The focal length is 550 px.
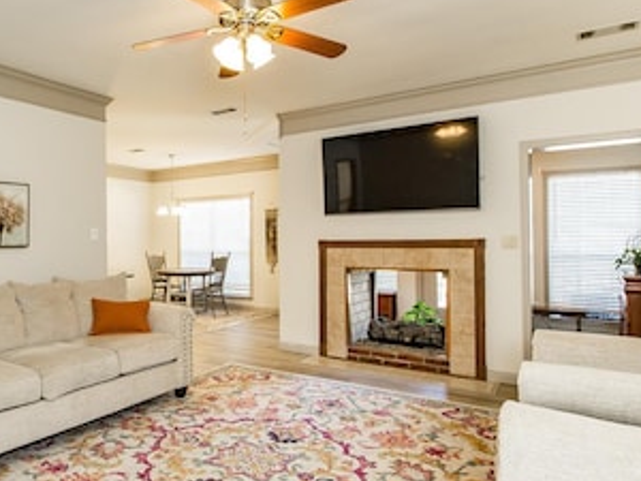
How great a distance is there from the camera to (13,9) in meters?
2.80

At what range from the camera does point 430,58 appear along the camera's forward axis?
4399 mm

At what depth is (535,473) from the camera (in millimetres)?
1828

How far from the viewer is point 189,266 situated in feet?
31.5

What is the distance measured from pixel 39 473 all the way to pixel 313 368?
9.50 feet

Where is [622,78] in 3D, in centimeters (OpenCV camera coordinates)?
(210, -119, 470)

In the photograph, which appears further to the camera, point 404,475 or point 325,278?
point 325,278

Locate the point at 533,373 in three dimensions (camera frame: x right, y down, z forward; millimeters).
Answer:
(733, 488, 2275)

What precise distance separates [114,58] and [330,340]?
11.0 ft

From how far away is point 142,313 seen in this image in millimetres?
3945

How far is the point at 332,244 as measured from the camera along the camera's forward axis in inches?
221

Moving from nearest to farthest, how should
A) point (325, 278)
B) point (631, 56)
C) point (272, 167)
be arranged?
point (631, 56), point (325, 278), point (272, 167)

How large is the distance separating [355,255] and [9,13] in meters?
3.69

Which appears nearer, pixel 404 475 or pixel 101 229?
pixel 404 475

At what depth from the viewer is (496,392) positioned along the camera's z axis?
4.76 m

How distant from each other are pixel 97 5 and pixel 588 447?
2954mm

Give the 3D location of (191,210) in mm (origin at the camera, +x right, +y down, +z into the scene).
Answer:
(-2367, -537, 9563)

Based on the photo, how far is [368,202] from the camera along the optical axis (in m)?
5.40

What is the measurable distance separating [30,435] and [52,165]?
2364 mm

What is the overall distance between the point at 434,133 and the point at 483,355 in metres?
1.93

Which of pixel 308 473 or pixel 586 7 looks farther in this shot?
pixel 586 7

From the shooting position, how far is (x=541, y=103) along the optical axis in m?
4.94

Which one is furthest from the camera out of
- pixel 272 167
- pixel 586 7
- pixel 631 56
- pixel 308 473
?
pixel 272 167
